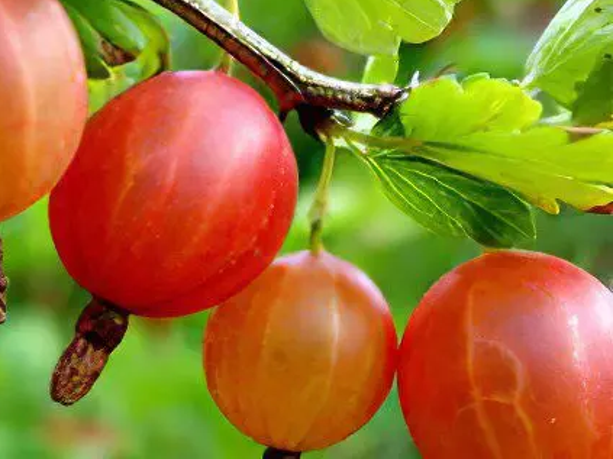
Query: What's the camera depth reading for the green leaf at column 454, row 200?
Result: 14.8 cm
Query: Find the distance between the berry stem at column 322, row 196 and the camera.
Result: 16.1 cm
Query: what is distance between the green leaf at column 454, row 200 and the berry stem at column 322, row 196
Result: 1.6 cm
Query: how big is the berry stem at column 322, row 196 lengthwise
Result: 1.0 cm
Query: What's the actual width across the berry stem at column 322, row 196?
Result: 0.1 cm
